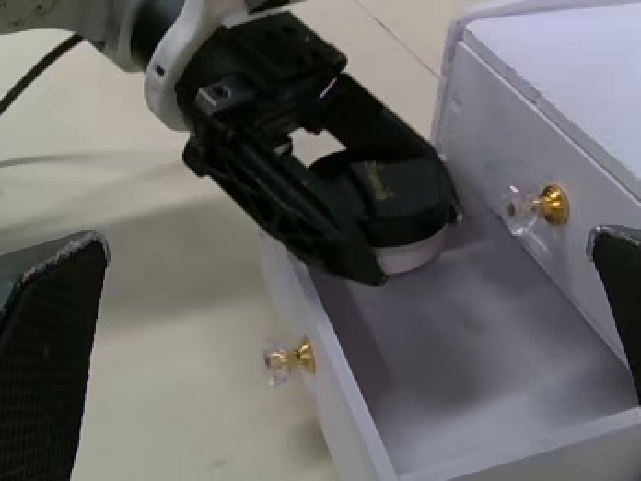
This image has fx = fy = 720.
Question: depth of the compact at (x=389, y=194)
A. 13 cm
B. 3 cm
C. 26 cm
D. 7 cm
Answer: C

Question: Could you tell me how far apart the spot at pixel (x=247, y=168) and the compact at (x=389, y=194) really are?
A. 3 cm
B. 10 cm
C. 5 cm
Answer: C

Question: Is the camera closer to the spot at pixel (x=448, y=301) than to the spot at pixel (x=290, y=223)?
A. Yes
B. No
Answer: B

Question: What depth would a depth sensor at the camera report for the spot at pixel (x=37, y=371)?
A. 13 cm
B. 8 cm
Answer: B

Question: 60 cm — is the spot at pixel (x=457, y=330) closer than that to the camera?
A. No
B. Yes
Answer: B

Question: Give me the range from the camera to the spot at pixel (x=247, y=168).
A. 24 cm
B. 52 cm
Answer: A

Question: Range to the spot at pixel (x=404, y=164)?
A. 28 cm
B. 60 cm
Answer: A

